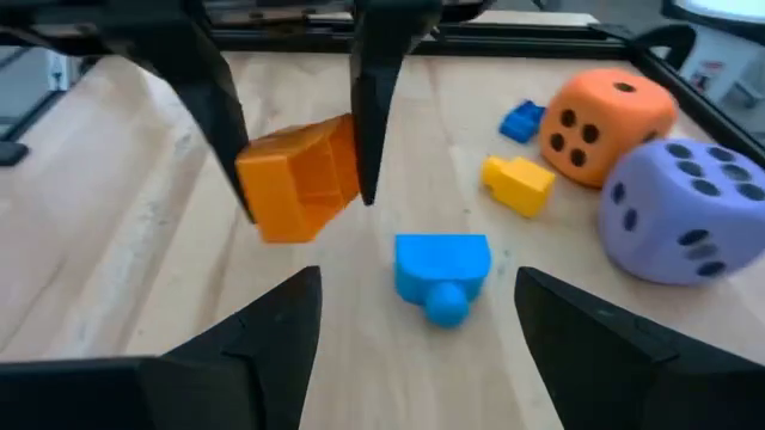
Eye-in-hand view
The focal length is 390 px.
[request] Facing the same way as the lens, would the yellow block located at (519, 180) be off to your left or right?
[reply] right
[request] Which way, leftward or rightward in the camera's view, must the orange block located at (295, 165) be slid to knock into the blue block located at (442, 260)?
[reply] rightward
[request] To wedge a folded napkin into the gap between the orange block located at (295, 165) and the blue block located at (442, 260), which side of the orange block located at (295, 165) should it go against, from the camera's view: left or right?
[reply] right
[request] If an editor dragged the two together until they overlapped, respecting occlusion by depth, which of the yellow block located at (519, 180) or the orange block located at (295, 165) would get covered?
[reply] the yellow block
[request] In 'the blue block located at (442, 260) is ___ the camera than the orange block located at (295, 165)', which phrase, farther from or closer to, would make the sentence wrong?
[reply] closer to
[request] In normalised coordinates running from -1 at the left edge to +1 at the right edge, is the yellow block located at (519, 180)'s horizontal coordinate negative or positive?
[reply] positive
